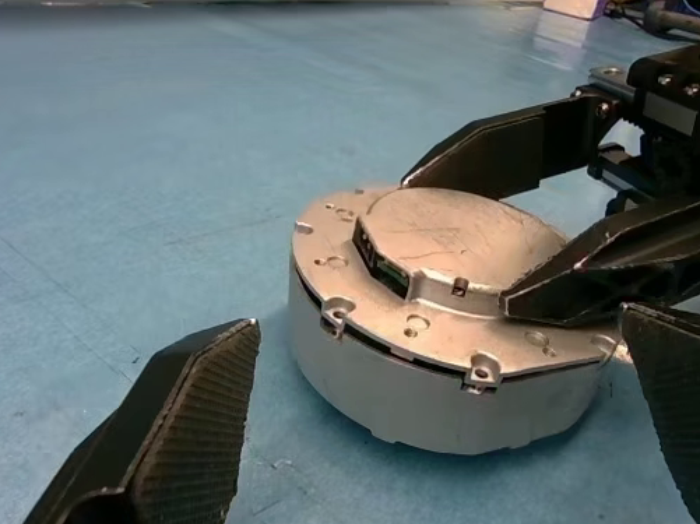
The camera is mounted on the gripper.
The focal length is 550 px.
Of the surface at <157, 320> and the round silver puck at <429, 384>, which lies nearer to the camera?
the round silver puck at <429, 384>
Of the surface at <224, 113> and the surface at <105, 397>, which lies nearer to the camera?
the surface at <105, 397>
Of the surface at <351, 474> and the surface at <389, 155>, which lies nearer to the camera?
the surface at <351, 474>
